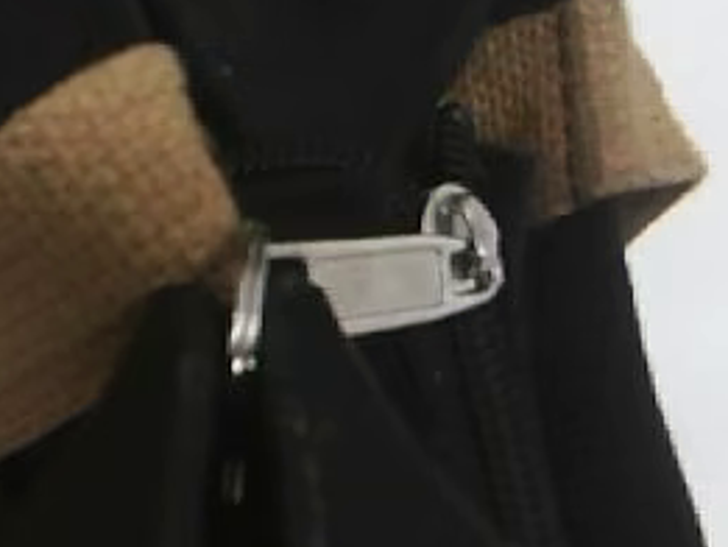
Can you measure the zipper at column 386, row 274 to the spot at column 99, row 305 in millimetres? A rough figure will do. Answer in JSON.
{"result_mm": 29}

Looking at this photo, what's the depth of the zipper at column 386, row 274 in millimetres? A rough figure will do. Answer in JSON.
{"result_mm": 132}

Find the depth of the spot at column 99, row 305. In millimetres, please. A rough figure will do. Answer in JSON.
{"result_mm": 117}

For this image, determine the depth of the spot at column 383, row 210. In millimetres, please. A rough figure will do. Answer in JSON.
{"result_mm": 138}

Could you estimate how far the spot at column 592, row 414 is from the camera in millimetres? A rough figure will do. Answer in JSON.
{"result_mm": 160}

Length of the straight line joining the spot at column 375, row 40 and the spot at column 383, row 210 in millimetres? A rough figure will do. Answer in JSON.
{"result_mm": 36}

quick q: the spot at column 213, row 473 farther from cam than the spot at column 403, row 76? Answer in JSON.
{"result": false}

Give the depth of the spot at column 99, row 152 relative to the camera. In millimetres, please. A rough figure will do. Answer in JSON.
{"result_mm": 112}

